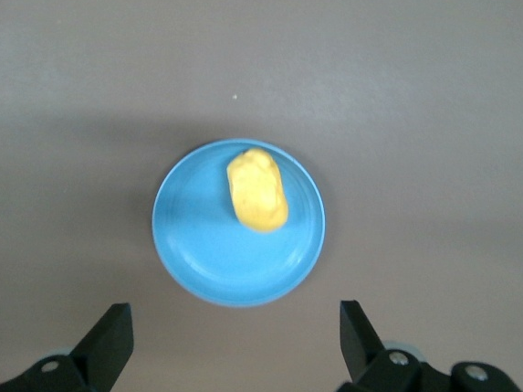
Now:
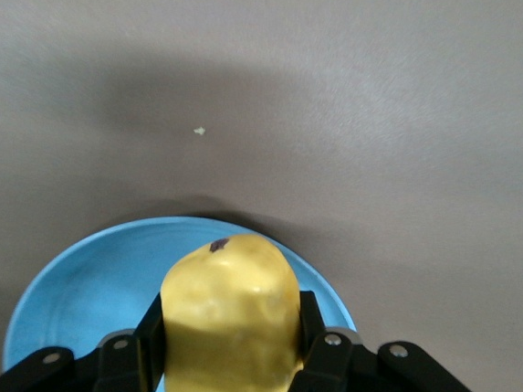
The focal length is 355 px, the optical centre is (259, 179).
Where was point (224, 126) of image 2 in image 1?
[245, 93]
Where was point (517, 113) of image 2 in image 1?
[382, 71]
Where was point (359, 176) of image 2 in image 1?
[312, 110]
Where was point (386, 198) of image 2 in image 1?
[327, 119]
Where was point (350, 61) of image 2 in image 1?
[300, 57]
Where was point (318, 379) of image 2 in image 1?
on the gripper
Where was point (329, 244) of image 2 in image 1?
[302, 146]
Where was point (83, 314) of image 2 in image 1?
[186, 194]
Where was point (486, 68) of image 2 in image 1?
[363, 53]
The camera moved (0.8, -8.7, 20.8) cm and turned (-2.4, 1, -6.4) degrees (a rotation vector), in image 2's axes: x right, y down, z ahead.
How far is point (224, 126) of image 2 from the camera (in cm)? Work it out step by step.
In image 1: (245, 93)
Lens distortion: small
Corrected for the turn = (245, 93) rotated by (2.4, -1, 6.4) degrees = (249, 76)
Disparity in y = 76 - 126 = -50 px
Pixels from centre = 76 - 179 = -103 px
Depth = (focal length * move down - pixels from centre * move ahead) / disparity = (355 * (-8.7) - (-103) * 20.8) / (-50) = (-3088.5 - (-2142.4)) / (-50) = -946.1 / (-50) = 18.9 cm
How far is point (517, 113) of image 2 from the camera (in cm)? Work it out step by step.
In image 1: (382, 71)
Lens distortion: small
Corrected for the turn = (382, 71) rotated by (2.4, -1, 6.4) degrees = (389, 70)
Disparity in x = 389 - 517 = -128 px
Pixels from centre = 389 - 259 = 130 px
Depth = (focal length * move right - pixels from centre * move ahead) / disparity = (355 * 0.8 - 130 * 20.8) / (-128) = (284 - 2704) / (-128) = -2420 / (-128) = 18.9 cm
